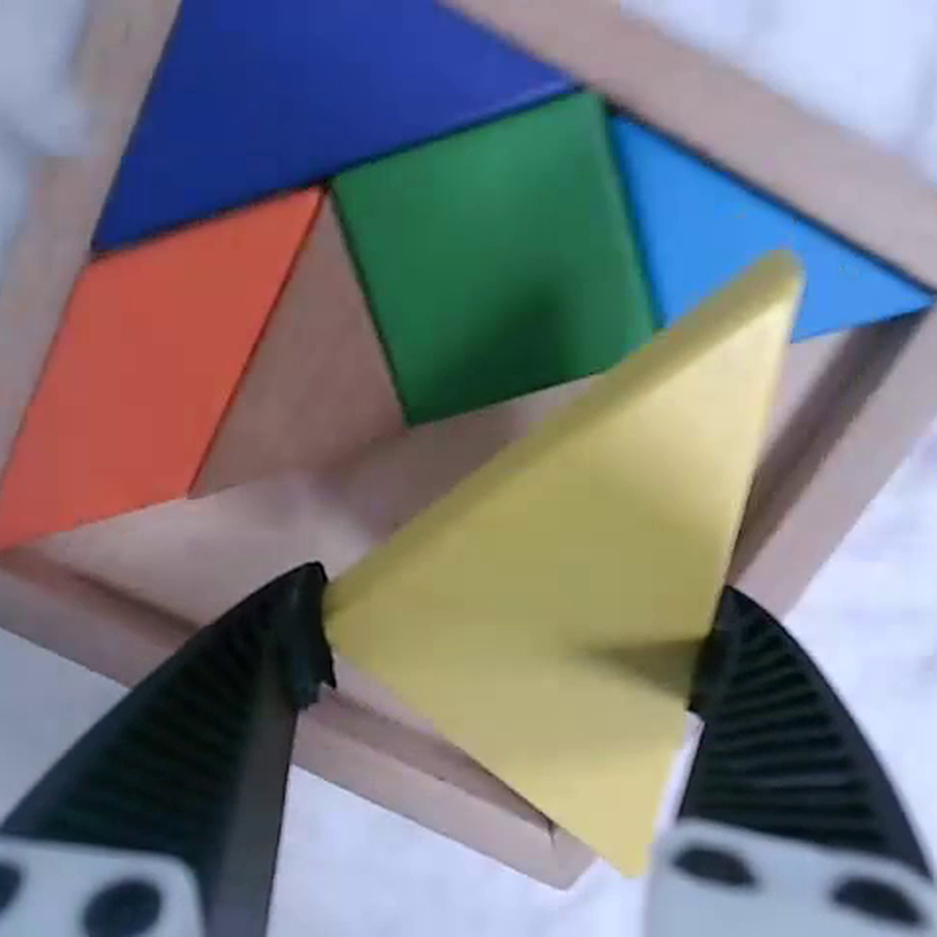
<question>When passing the green square over to the light blue triangle at column 703, row 225, does the object travel leftward in the photo?</question>
<answer>No.</answer>
<question>Making a two-panel strip of the light blue triangle at column 703, row 225 and the green square arranged as they are in the photo, which panel goes on the left, the green square or the light blue triangle at column 703, row 225?</question>
<answer>The green square.</answer>
<question>If this photo were rotated 180 degrees, which side would the square wooden tray at column 104, row 594 be on, left or right?</question>
<answer>Right.</answer>
